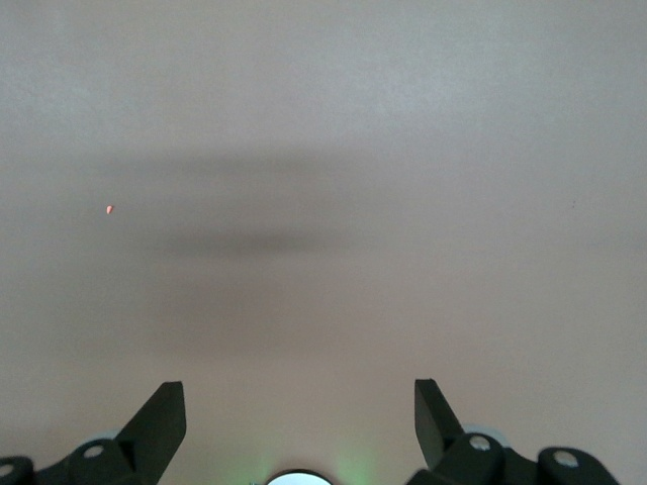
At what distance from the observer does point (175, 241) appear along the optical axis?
577 millimetres

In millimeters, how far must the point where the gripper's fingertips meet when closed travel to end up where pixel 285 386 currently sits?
519

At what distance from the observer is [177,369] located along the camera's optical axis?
645 mm

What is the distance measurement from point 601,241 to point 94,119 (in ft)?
2.386

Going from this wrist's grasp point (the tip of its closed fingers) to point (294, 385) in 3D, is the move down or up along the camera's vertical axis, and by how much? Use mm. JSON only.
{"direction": "down", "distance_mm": 175}

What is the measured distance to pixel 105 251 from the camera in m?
0.584

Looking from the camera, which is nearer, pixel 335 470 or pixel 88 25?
pixel 88 25

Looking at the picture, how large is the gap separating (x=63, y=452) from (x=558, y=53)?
3.328 ft

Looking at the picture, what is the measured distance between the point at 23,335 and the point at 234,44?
571 millimetres

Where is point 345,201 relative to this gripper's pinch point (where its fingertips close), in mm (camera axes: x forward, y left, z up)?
(386, -38, 119)

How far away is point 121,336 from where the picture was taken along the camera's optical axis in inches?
24.76

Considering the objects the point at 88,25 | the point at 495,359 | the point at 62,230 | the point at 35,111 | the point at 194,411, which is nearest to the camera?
the point at 88,25

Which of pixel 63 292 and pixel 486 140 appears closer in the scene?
pixel 486 140

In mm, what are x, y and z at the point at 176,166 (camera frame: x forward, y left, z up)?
(542, 208, 108)

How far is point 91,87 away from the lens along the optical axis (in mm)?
514

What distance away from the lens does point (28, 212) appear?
1.866 feet

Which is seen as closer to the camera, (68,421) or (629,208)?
(629,208)

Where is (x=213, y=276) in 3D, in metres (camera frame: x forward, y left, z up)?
(0.591, 0.170, -0.049)

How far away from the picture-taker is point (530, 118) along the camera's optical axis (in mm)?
508

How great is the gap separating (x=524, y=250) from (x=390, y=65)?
319 millimetres

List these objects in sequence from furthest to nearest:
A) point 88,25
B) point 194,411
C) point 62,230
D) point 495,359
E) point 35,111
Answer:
point 194,411 → point 495,359 → point 62,230 → point 35,111 → point 88,25

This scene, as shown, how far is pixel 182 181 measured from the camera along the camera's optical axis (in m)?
0.548

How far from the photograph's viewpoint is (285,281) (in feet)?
1.935

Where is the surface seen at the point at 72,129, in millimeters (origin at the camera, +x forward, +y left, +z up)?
(531, 348, 157)

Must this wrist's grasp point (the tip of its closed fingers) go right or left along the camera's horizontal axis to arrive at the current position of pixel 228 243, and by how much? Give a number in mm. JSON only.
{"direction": "left", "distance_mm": 132}

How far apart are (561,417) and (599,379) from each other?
0.090m

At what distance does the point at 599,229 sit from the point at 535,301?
0.135 m
